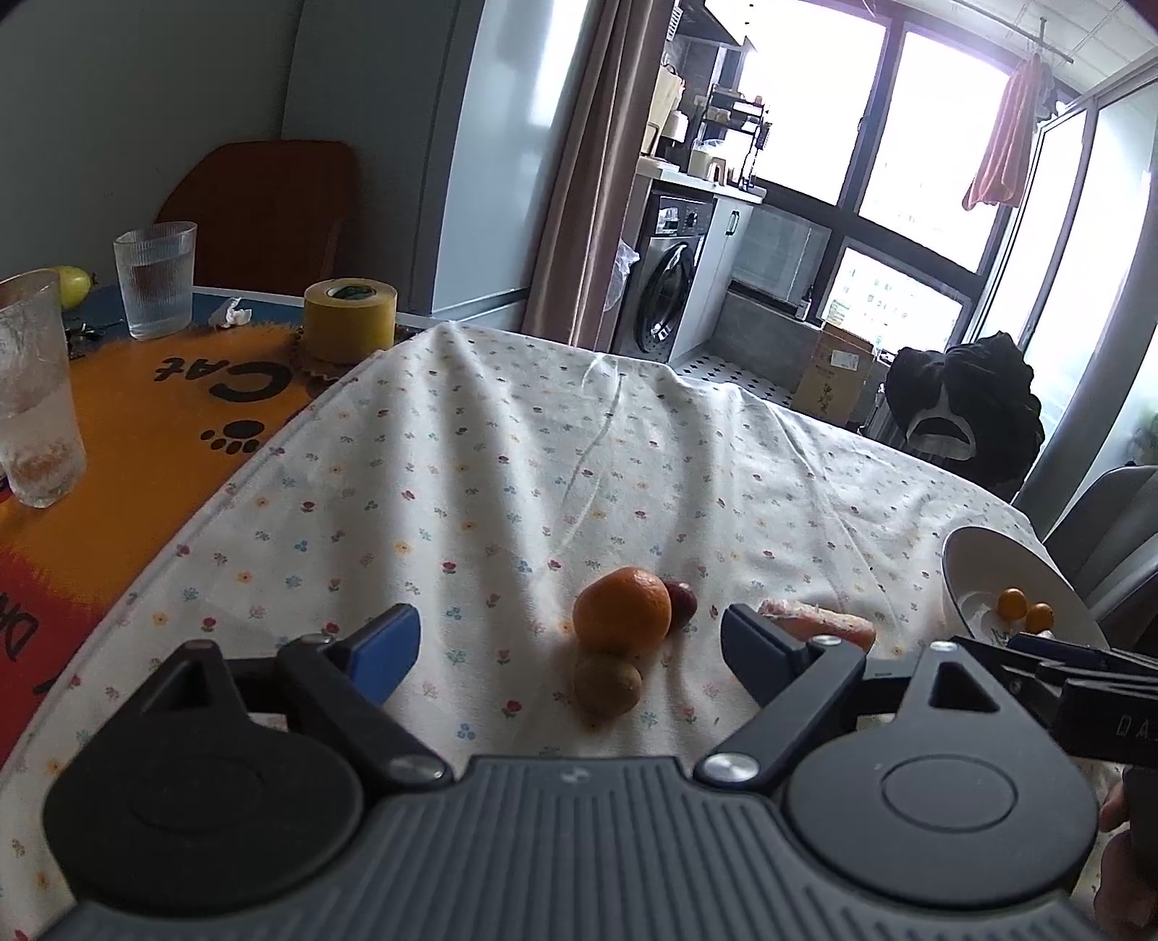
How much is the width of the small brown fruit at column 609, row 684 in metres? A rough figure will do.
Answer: 0.03 metres
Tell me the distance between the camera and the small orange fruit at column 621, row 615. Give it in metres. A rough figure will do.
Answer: 0.22 metres
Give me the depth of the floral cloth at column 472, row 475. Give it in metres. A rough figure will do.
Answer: 0.31 metres
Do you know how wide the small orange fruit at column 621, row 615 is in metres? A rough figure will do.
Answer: 0.04 metres
